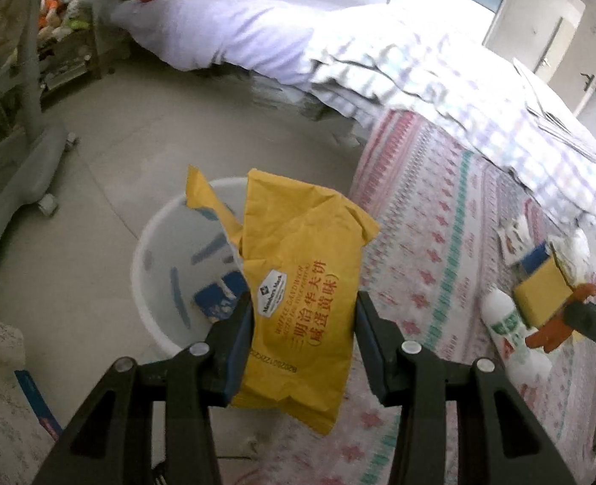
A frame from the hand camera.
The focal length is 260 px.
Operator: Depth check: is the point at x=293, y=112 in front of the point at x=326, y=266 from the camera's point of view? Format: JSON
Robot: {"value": false}
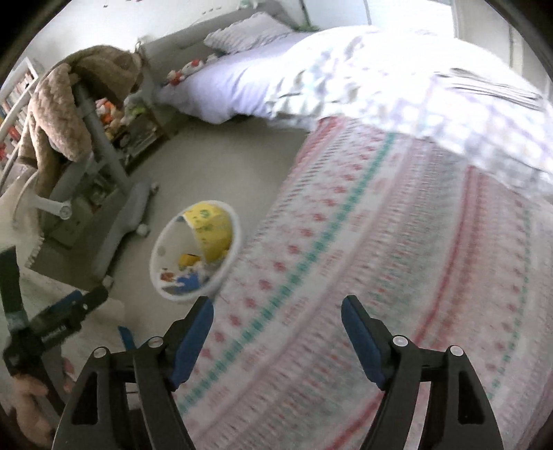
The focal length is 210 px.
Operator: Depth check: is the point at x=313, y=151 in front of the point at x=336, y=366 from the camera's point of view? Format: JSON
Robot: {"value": false}
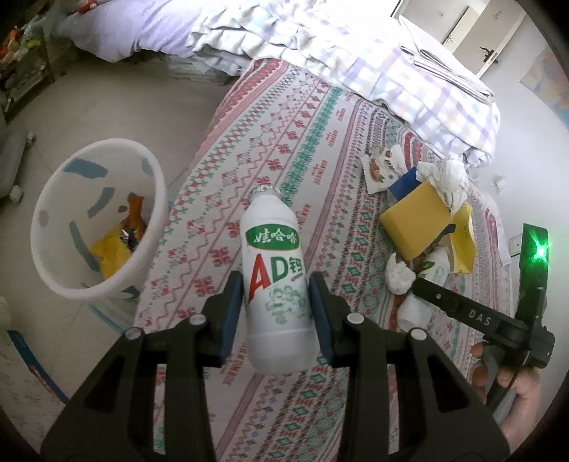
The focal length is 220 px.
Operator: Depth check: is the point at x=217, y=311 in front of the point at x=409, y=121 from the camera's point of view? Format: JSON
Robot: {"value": true}
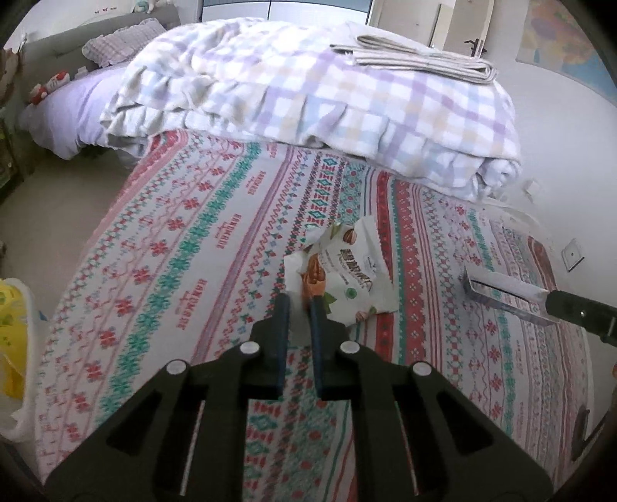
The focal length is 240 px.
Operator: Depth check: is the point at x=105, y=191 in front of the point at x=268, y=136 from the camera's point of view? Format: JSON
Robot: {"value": false}
